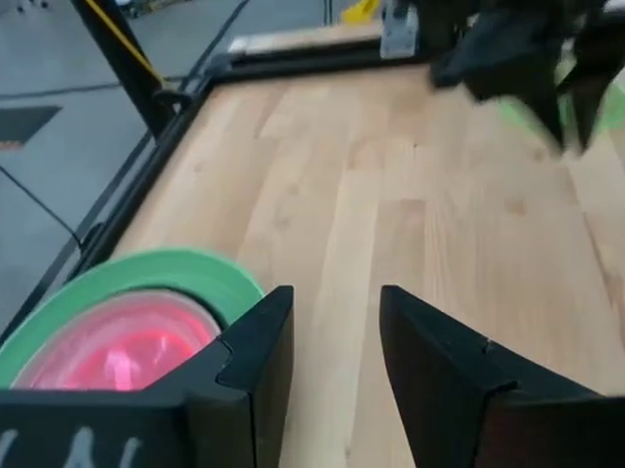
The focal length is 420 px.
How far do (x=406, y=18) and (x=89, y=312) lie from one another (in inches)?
24.93

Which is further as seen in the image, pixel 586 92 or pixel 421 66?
pixel 421 66

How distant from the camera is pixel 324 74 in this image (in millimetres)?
667

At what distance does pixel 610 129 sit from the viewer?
18.35 inches

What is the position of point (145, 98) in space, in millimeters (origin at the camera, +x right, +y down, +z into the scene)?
(-632, -513, 1570)

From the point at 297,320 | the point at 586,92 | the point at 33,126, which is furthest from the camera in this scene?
the point at 33,126

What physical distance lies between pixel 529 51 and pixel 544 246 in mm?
203

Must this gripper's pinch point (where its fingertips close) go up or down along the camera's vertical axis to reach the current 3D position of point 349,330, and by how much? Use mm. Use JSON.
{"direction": "down", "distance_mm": 62}

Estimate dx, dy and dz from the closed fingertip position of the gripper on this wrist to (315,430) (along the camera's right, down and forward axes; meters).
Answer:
(-0.004, 0.125, 0.198)

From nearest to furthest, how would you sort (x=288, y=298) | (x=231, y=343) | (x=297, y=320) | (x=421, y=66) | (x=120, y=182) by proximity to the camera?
(x=231, y=343) < (x=288, y=298) < (x=297, y=320) < (x=421, y=66) < (x=120, y=182)

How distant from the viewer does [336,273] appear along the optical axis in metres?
0.402

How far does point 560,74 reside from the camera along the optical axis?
285 mm

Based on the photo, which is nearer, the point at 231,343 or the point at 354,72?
the point at 231,343

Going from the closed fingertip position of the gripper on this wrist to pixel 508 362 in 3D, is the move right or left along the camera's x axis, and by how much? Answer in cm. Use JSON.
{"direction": "right", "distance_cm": 2.4}

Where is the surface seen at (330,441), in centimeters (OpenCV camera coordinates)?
(1.2, 15.0, 30.2)

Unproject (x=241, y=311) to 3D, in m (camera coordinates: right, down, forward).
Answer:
(-0.057, 0.062, 0.336)

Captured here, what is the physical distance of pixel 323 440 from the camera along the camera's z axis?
30.3 cm

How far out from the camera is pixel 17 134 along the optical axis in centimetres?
280.9

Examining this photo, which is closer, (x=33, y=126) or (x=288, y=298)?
(x=288, y=298)

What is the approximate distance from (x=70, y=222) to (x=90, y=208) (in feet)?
0.375

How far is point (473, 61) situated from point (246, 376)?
0.254m

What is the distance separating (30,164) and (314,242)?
273.1 cm

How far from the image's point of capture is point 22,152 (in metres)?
2.626

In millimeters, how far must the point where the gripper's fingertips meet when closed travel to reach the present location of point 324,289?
285

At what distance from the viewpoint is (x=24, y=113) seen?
118.92 inches

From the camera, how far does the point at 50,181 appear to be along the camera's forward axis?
7.661 ft

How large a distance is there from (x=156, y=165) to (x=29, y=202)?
6.979 ft
